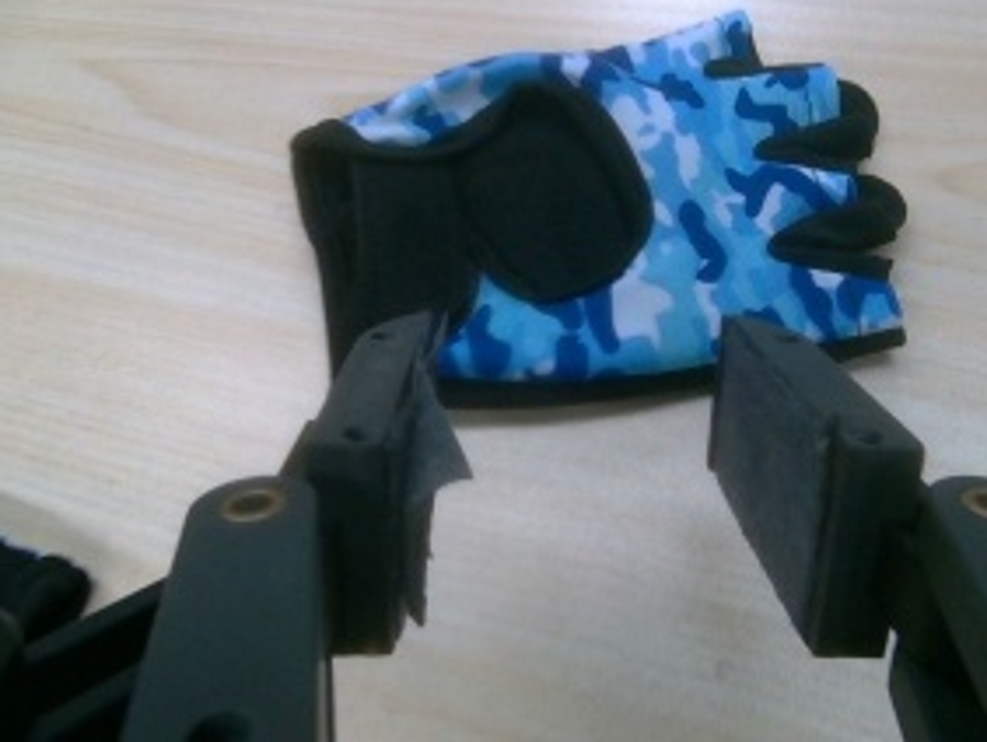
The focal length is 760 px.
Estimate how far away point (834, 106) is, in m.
0.166
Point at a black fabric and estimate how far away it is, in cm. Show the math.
Pixel: (516, 201)
Endpoints: (316, 248), (641, 179)
Span in the image = √((641 - 316)² + (248 - 179)²) = 332 px
Real span ≈ 7.0 cm
Distance = focal length × real span / span in the image = 760 × 7.0 / 332 = 16.0 cm
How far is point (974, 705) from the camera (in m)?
0.062
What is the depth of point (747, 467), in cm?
9.0
